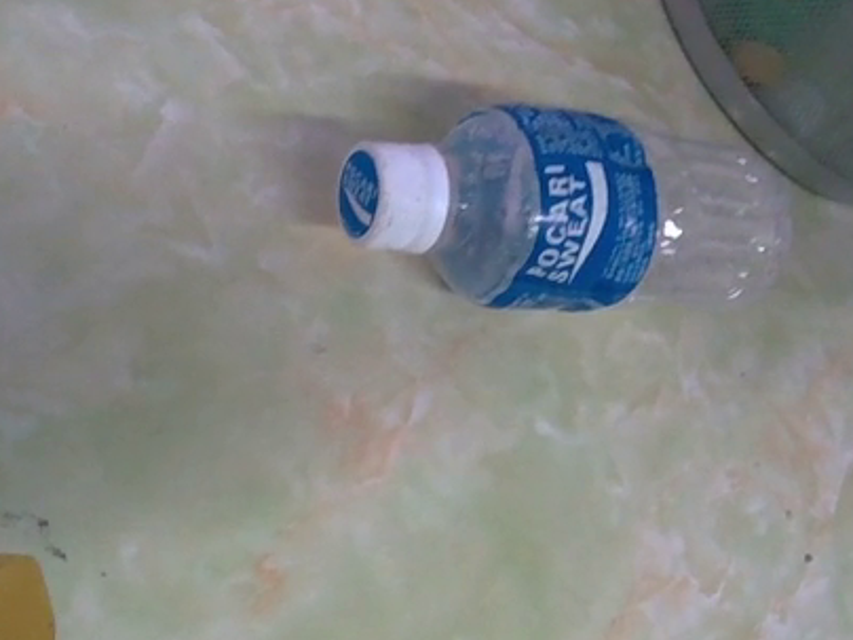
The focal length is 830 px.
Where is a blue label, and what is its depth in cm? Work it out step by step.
Pixel: (592, 252)
Edges: (570, 309), (581, 113)
Apparent size = √((581 − 570)² + (309 − 113)²) = 196 px
True size ≈ 6.0 cm
Distance = focal length × true size / apparent size = 830 × 6.0 / 196 = 25.4 cm
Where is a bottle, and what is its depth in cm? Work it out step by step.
Pixel: (545, 210)
Edges: (560, 309), (567, 111)
Apparent size = √((567 − 560)² + (309 − 111)²) = 198 px
True size ≈ 6.0 cm
Distance = focal length × true size / apparent size = 830 × 6.0 / 198 = 25.2 cm
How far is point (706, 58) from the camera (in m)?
0.411
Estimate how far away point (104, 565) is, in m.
0.190
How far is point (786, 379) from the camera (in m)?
0.363
